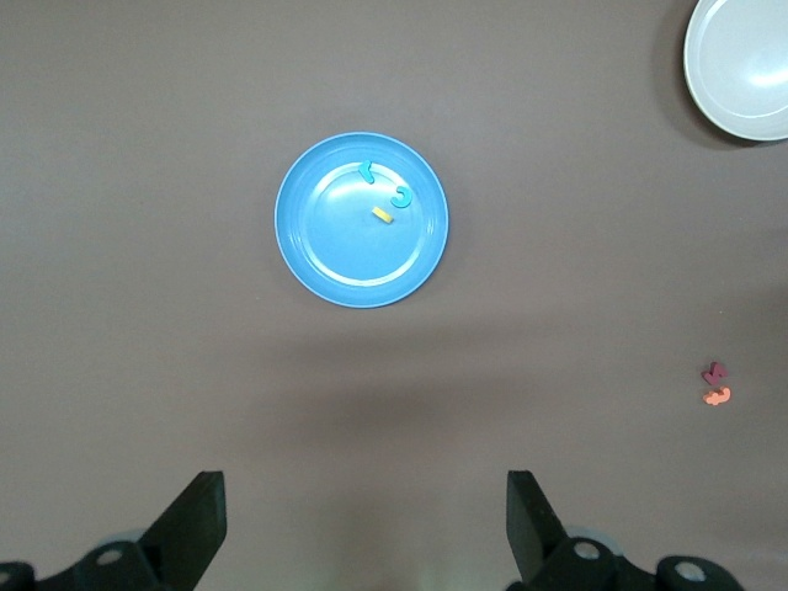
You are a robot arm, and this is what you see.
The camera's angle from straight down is 9°.
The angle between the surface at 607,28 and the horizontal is 0°.
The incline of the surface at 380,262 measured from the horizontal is 2°.
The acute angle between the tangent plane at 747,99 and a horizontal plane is 1°.
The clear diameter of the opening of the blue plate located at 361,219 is 19 centimetres.
